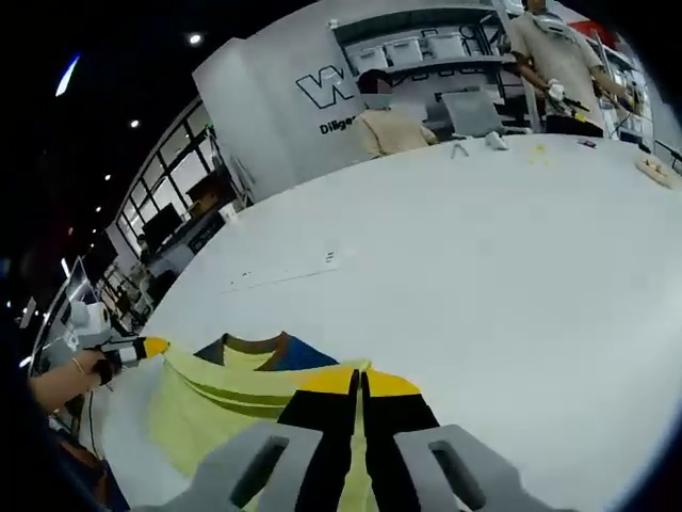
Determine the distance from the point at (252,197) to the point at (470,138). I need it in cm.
235.3
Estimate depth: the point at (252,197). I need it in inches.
95.4
